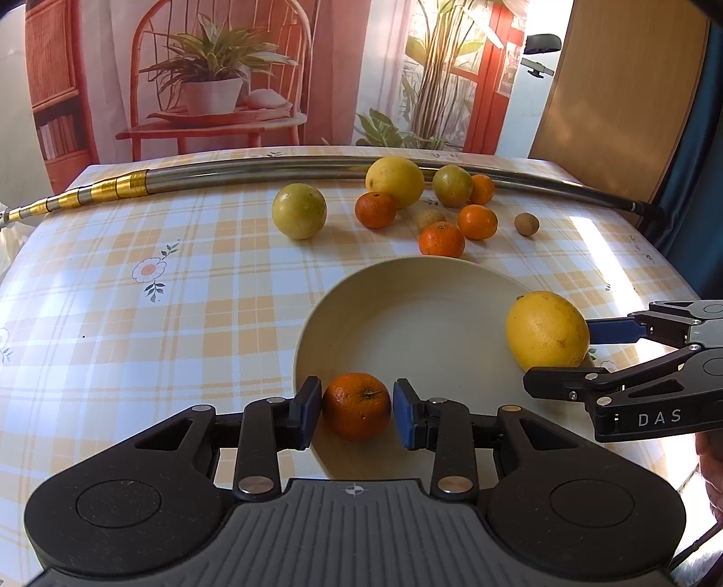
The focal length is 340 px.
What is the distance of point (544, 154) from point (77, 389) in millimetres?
881

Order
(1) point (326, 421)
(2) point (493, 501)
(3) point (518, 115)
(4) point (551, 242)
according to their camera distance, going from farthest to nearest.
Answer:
(3) point (518, 115)
(4) point (551, 242)
(1) point (326, 421)
(2) point (493, 501)

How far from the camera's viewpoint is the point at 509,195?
0.415m

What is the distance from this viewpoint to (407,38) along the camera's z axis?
56.9 centimetres

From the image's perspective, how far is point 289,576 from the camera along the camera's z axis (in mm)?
37

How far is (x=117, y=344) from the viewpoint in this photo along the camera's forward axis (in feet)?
0.618

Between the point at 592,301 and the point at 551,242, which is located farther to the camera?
the point at 551,242

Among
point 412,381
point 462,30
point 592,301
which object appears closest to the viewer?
point 412,381

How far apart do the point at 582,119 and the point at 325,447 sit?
2.611ft

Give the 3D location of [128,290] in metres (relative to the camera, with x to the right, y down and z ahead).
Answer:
(-0.178, -0.011, 0.223)

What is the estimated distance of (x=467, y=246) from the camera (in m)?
0.311

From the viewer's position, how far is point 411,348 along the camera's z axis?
21.3cm

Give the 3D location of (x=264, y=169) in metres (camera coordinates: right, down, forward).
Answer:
(-0.099, -0.149, 0.343)

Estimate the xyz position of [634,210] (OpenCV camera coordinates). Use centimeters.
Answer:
(56.5, -19.0, 48.4)

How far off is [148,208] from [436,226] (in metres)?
0.292

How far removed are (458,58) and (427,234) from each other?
2.103 feet

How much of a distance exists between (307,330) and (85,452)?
0.156 meters

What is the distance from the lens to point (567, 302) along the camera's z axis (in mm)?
183

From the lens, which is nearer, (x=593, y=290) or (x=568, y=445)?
(x=568, y=445)

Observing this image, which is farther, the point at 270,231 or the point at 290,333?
the point at 270,231

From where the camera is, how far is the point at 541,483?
0.055m

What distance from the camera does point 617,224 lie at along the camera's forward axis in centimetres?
43.6

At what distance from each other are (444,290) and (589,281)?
0.199m
